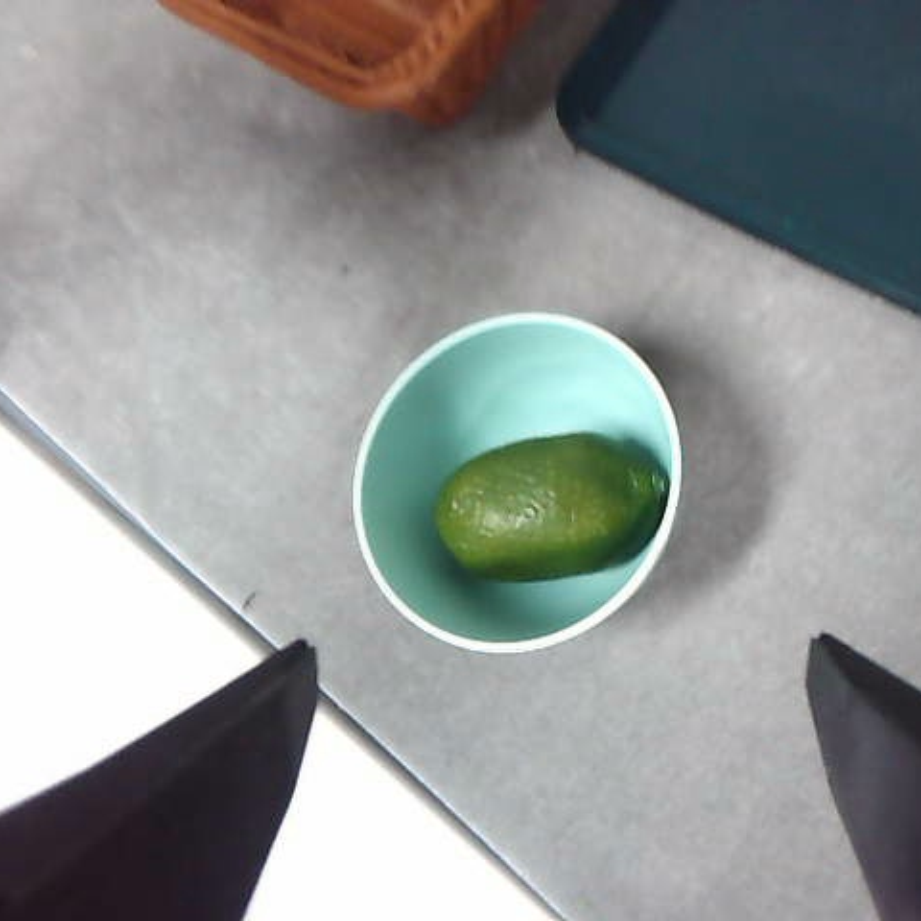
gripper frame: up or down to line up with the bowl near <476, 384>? down
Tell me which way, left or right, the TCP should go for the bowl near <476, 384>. left
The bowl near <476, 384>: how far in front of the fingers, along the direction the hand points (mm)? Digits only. 221
